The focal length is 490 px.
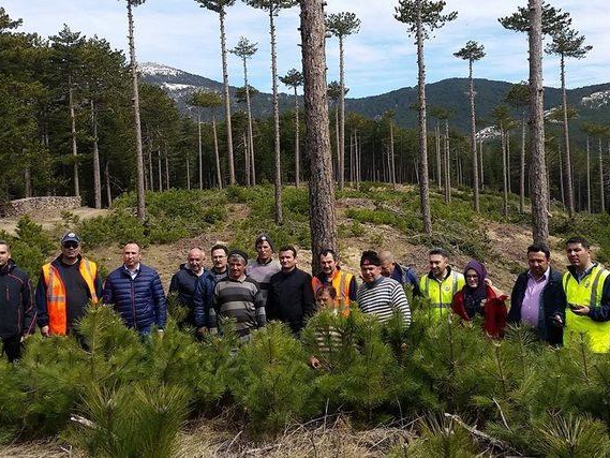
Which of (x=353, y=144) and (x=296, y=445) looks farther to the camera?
(x=353, y=144)

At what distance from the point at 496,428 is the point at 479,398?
0.55 feet

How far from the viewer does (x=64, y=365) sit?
328 centimetres

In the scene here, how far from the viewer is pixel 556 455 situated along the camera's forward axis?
2.02 meters

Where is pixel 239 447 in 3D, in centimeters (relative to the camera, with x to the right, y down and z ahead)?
(-42, 141, 315)

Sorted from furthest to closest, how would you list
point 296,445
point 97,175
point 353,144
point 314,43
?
point 353,144 > point 97,175 > point 314,43 > point 296,445

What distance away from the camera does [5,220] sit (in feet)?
71.9

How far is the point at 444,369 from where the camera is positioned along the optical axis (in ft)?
10.00

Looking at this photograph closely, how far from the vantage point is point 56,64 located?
28669mm

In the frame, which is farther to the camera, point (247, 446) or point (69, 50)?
point (69, 50)

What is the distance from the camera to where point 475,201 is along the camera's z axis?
104 feet

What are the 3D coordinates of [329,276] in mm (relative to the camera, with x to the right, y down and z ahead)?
(256, 491, 5119)

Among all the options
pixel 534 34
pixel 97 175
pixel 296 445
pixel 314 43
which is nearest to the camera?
pixel 296 445

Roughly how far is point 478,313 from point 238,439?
2666 millimetres

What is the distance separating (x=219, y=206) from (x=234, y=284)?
654 inches

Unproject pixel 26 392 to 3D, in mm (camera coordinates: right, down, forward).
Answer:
(-1951, 1141, 3404)

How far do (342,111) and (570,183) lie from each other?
530 inches

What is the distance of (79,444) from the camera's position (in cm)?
202

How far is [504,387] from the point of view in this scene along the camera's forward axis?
9.00 feet

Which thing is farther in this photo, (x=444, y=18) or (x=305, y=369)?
(x=444, y=18)

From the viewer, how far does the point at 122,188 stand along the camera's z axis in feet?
136

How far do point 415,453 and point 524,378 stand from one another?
1.07 m

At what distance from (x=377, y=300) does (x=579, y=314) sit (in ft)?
5.34
